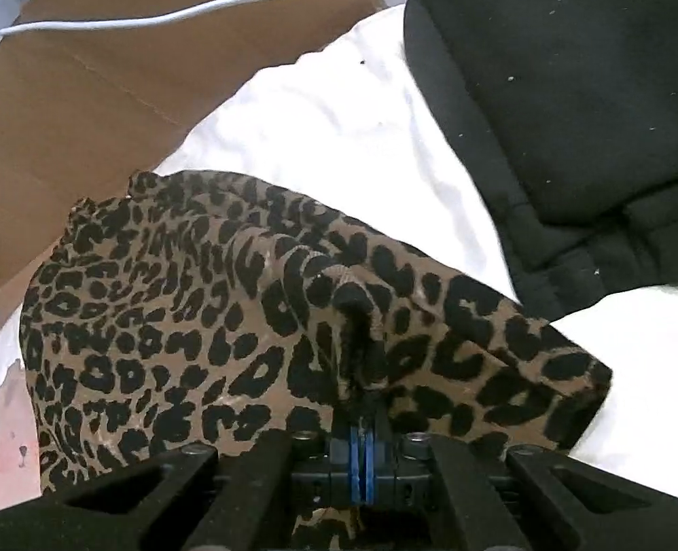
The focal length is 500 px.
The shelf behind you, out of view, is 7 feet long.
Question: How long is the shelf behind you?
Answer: 7 feet

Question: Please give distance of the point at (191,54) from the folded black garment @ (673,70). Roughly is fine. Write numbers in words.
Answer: Thirty-seven centimetres.

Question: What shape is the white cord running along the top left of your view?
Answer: long, thin and slightly curved

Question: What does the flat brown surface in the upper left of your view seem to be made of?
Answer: cardboard

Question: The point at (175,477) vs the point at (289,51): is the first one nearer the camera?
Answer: Yes.

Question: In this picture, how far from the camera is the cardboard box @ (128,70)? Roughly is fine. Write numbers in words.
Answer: Forty-one centimetres.

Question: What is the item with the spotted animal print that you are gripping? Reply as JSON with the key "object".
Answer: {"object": "leopard-print fabric"}

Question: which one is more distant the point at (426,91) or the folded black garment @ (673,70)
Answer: The point at (426,91).

